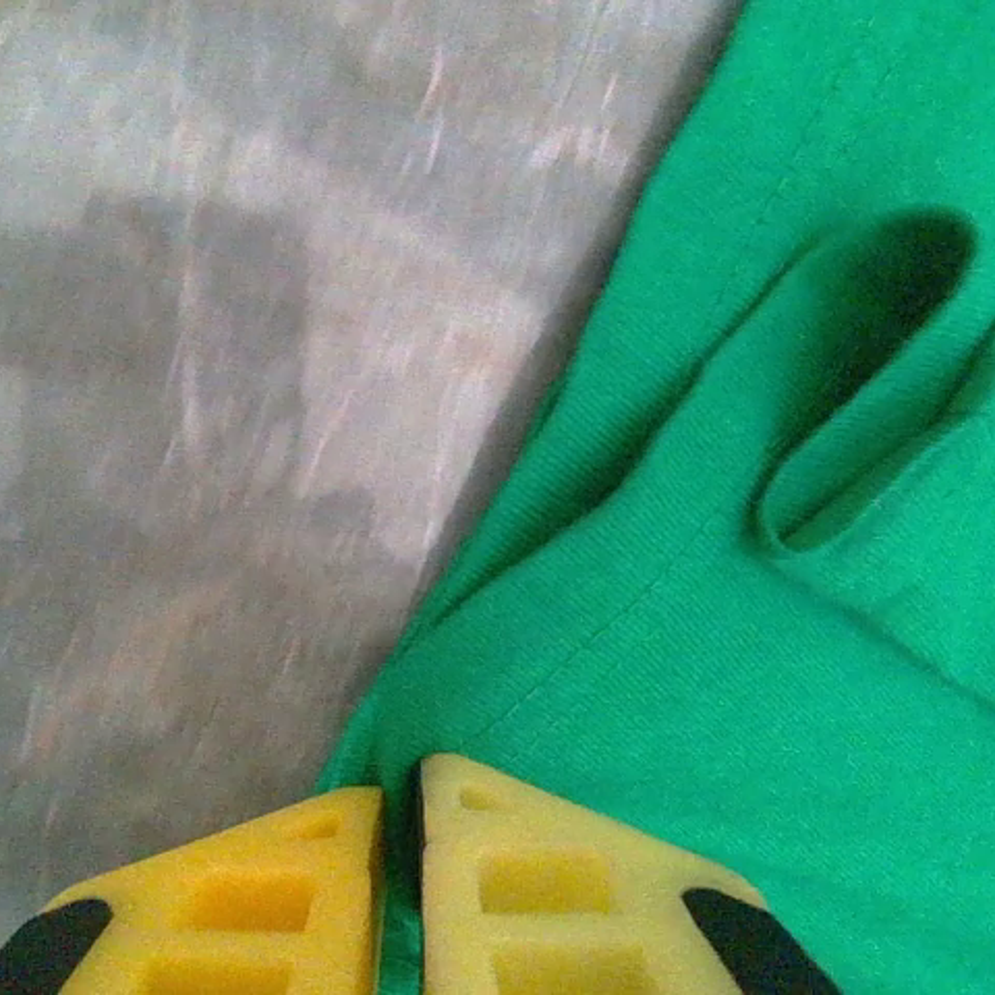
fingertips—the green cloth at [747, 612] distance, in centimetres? 4.7 centimetres.
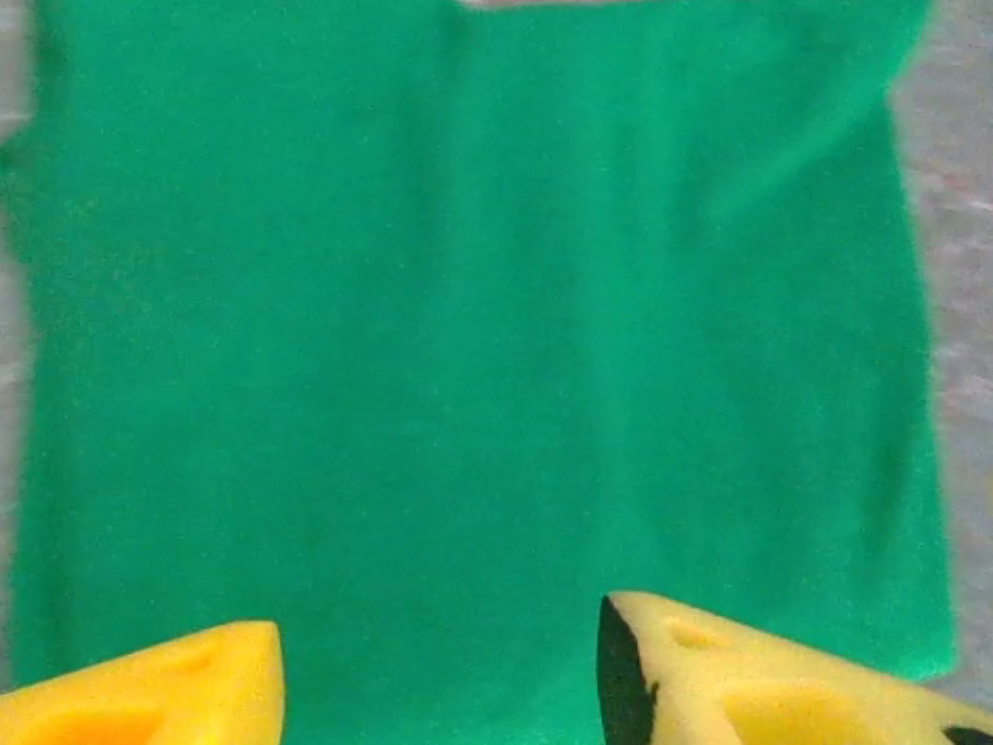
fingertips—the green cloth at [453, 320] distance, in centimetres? 12.5 centimetres.
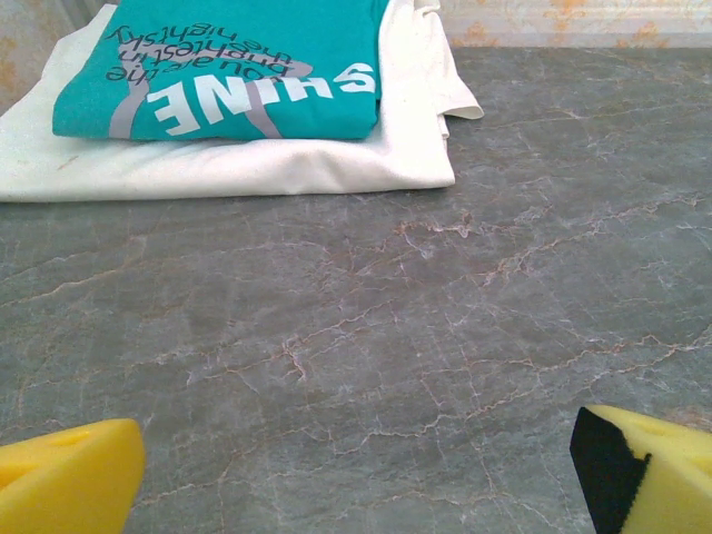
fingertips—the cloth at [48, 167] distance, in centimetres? 26.9 centimetres.
